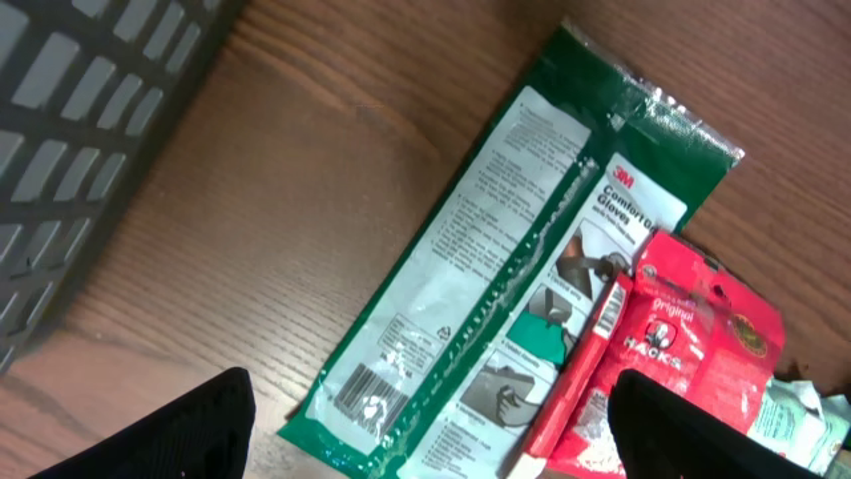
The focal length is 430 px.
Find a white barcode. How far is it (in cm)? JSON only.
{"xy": [370, 401], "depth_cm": 25.8}
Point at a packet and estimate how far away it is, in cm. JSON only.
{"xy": [595, 166], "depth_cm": 26.2}
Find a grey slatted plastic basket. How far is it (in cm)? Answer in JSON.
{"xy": [104, 59], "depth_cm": 16.0}
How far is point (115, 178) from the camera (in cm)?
21.5
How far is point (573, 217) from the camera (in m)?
0.260
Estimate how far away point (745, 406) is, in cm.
25.0
